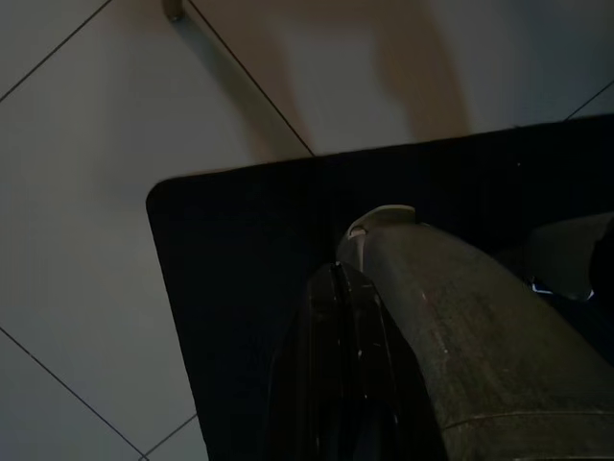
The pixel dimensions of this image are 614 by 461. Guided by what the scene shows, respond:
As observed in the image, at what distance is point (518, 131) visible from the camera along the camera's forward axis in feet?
2.165

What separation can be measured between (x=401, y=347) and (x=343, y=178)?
56.9cm

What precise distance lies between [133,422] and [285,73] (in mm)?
625

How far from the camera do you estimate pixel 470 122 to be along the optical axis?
64.5 centimetres

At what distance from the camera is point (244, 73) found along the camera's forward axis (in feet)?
1.951

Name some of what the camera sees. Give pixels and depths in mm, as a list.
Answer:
- tiled floor (85, 192): 597 mm
- dark mat (229, 287): 637 mm

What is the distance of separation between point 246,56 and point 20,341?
0.571 meters

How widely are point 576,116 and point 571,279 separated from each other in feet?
1.323

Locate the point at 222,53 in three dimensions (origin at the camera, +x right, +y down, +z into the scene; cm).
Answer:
(-13.3, -26.6, 58.7)

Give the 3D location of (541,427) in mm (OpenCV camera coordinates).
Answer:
(54, 46, 90)

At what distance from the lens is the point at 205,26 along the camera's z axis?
579 mm

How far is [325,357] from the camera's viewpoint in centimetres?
7.1

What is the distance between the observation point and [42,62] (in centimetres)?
56.9

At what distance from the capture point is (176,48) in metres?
0.583

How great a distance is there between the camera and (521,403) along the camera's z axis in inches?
3.79
